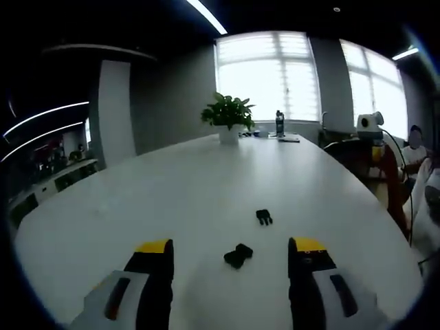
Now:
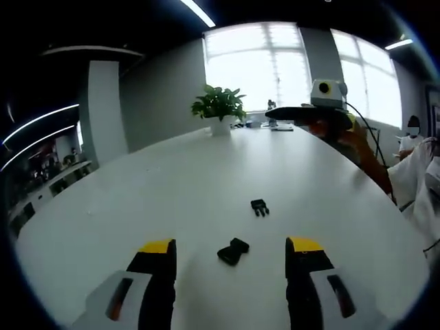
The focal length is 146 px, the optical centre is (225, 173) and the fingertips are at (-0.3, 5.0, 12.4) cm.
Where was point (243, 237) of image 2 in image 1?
[248, 243]
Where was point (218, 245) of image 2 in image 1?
[224, 250]
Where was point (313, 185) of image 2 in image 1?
[316, 197]
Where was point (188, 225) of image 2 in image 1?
[194, 230]
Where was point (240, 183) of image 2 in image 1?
[246, 192]
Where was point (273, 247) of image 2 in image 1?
[275, 252]
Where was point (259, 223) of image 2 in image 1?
[263, 231]
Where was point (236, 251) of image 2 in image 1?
[240, 256]
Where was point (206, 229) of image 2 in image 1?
[213, 234]
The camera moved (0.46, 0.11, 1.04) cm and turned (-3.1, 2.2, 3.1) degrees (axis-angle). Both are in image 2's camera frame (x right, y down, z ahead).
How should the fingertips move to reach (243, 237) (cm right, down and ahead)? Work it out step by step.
Same point in image 1: (248, 243)
Lens distortion: small
With the camera's turn undone = (248, 243) rotated by (3.1, -2.2, -3.1) degrees = (245, 232)
Parallax in y = 232 - 237 = -5 px, too small to triangulate
Depth by eye ~ 15.7 cm
Right of the camera ~ 2.0 cm
Down from the camera ~ 7.5 cm
From the fingertips = (right, down, depth) - fingertips = (2.0, 7.5, 15.7) - (-0.3, 5.0, 12.4) = (2.3, 2.5, 3.3) cm
Between the fingers? no
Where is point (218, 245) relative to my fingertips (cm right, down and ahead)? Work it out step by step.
Same point in image 1: (224, 250)
Lens distortion: small
With the camera's turn undone = (224, 250) rotated by (3.1, -2.2, -3.1) degrees = (222, 240)
Parallax in y = 240 - 245 = -5 px, too small to triangulate
Depth by eye ~ 15.0 cm
Right of the camera ~ -0.8 cm
Down from the camera ~ 8.2 cm
From the fingertips = (right, down, depth) - fingertips = (-0.8, 8.2, 15.0) - (-0.3, 5.0, 12.4) = (-0.5, 3.2, 2.6) cm
Between the fingers? no
